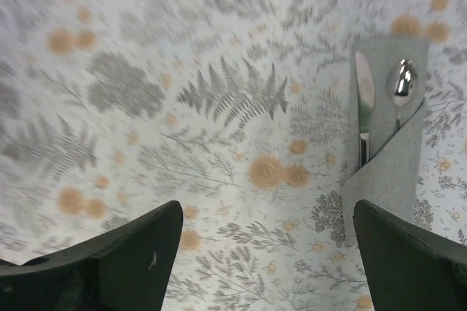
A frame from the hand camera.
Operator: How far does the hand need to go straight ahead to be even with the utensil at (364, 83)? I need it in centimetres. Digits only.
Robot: 26.1
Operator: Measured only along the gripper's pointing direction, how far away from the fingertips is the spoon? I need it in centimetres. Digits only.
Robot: 24.7
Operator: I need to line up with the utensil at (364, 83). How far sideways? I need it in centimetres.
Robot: 12.8 right
